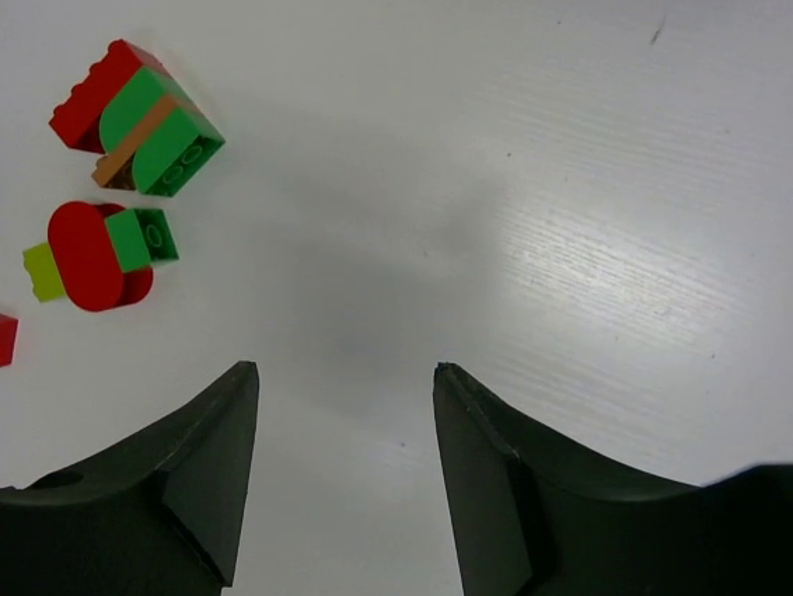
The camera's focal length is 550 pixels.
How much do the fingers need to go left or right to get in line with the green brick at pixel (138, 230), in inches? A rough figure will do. 4 left
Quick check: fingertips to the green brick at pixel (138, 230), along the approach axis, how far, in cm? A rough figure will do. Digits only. 14
